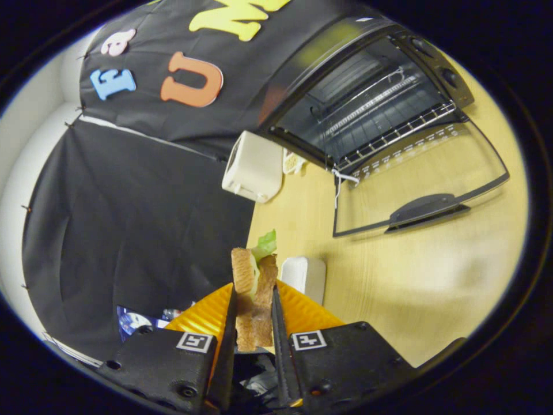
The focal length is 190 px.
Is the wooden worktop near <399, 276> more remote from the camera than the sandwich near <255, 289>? Yes
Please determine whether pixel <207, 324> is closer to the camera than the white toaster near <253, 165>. Yes
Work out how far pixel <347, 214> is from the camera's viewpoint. 32.6 cm
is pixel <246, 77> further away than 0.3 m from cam Yes
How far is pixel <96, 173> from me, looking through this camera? 79.3 cm
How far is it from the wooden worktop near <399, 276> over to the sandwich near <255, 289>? 19.3 cm
